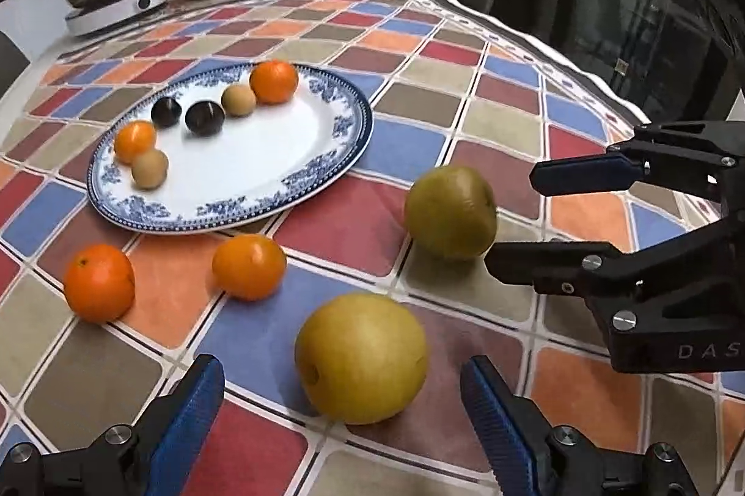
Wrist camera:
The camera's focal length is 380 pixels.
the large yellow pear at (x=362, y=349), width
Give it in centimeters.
Best guess: 4.6 cm.
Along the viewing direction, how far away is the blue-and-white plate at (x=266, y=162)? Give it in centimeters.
Somewhere near 23.8 cm.
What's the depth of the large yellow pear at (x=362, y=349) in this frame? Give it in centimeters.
11.7 cm.
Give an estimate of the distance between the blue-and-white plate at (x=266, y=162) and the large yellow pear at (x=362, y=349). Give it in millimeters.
I'd say 163 mm.
